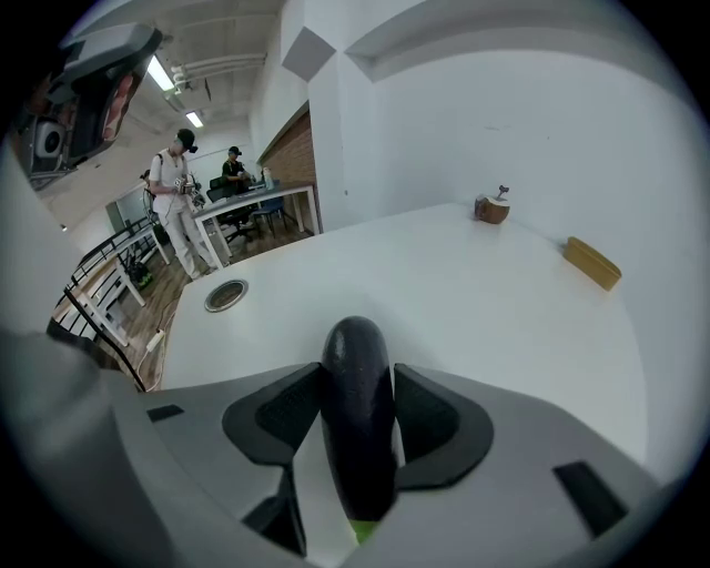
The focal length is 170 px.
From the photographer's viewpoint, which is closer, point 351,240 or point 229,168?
point 351,240

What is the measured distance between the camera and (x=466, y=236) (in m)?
0.32

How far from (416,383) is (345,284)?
15.0 centimetres

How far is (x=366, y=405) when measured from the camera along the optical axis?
0.278ft

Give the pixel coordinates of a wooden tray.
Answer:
[592,262]

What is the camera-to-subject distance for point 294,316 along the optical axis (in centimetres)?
17.1

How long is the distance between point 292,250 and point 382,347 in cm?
25.3

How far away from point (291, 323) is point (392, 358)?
0.11m

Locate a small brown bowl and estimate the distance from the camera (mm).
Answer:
(492, 209), 363 mm

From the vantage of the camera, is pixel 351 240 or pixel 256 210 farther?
pixel 256 210

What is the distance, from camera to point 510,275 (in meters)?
0.21

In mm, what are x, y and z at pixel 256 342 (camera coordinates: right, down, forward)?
(-101, 60, 145)

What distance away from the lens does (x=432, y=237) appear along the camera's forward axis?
315mm

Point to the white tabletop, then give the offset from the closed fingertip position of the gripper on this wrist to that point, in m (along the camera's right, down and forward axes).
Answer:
(489, 300), offset (0.170, -0.031, 0.070)

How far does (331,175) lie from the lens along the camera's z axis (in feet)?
2.92

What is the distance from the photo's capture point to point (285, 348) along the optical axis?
141 mm

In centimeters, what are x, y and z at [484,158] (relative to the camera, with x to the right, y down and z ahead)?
(41.9, -41.5, 40.2)

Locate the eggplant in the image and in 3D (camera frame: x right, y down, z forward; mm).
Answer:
(357, 427), at (-1, 84, 78)

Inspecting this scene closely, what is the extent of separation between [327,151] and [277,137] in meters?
1.99

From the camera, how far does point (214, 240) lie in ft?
7.75

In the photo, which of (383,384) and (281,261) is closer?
(383,384)
